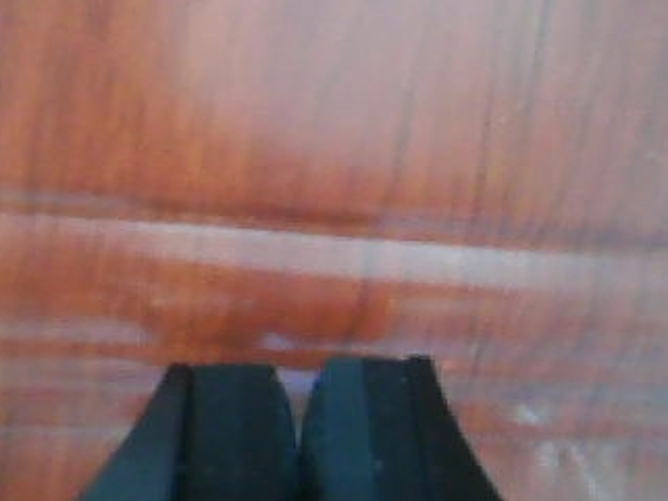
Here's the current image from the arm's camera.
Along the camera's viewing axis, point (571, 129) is 5.6 in out.
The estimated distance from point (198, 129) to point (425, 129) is 1.2 in.
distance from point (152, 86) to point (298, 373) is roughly 1.8 in
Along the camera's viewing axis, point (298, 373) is 5.7 in out.
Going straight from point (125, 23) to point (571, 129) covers 2.5 in.
